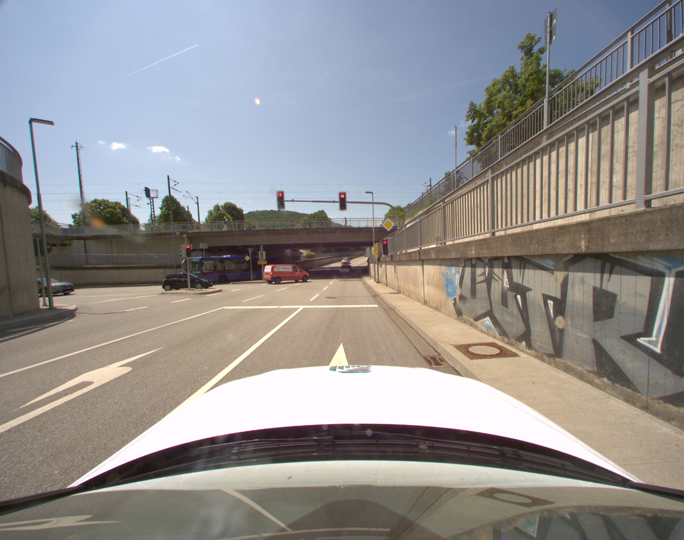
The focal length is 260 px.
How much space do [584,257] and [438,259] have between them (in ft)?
15.3

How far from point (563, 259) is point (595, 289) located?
50 cm

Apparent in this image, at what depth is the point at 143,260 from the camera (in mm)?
29151

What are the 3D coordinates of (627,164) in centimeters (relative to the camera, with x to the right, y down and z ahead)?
(265, -97, 242)

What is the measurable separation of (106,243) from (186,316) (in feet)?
108

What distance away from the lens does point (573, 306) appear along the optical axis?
9.90 ft

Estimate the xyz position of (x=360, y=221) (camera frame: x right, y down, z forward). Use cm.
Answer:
(185, -622, 3426)

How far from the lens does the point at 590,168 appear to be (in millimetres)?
2802

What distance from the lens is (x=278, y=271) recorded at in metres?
25.4

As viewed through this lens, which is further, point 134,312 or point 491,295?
point 134,312

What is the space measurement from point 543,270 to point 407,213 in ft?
81.4

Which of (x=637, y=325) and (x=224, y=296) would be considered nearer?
(x=637, y=325)

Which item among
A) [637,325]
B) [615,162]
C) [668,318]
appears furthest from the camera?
[615,162]

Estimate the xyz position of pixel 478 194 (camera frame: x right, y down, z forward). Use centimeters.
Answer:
(268, -148, 520)

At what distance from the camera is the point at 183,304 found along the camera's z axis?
11976 mm

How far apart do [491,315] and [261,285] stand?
21.8 metres

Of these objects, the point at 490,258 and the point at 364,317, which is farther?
the point at 364,317

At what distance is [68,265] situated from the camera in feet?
96.7

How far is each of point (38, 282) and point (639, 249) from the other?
59.1 ft

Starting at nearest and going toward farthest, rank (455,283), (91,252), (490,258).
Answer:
(490,258) → (455,283) → (91,252)

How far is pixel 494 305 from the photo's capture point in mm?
4687

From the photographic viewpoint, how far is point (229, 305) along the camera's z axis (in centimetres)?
1088

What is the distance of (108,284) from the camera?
93.6 feet
